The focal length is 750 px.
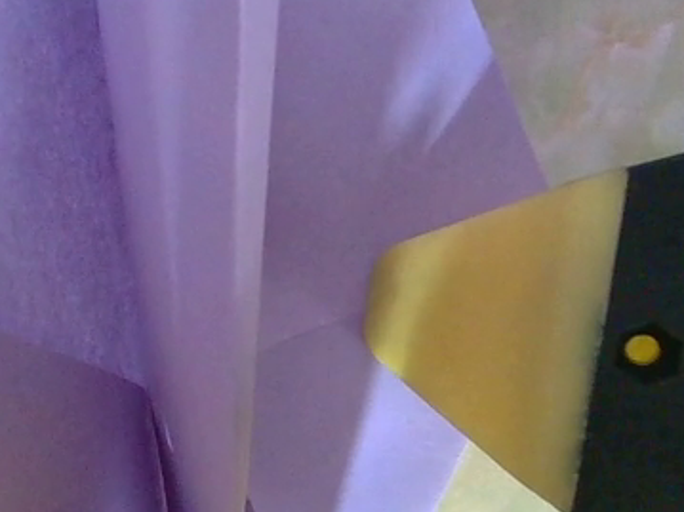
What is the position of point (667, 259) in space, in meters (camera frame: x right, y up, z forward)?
(0.032, 0.000, 0.079)

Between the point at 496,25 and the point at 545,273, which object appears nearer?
the point at 545,273

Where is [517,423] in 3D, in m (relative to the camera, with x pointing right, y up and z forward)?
(0.019, -0.018, 0.082)

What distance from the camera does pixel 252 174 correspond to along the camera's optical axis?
0.389 ft

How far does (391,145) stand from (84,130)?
0.054 m

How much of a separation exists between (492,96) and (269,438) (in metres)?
0.077

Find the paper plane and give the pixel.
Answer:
(193, 212)

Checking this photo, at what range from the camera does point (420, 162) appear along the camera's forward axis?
13.7cm

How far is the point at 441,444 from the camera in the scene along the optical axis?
0.464 feet

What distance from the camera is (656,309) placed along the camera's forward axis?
7.9 centimetres

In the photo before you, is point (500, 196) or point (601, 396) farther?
point (500, 196)

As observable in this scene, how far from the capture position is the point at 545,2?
0.156 meters

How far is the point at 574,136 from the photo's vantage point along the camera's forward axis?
0.529ft

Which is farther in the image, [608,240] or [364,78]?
[364,78]

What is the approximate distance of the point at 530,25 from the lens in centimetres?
15.4

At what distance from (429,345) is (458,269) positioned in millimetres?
11

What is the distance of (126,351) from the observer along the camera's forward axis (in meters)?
0.106

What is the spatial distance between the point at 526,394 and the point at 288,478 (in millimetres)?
55
